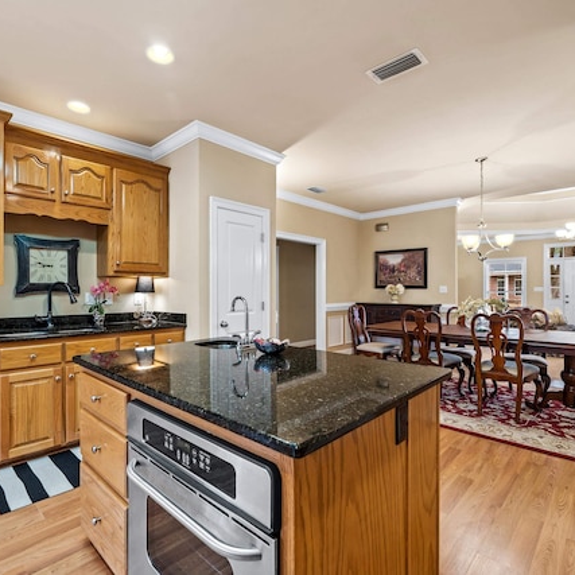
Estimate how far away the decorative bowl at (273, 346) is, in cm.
186.0
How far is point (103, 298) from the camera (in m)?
3.365
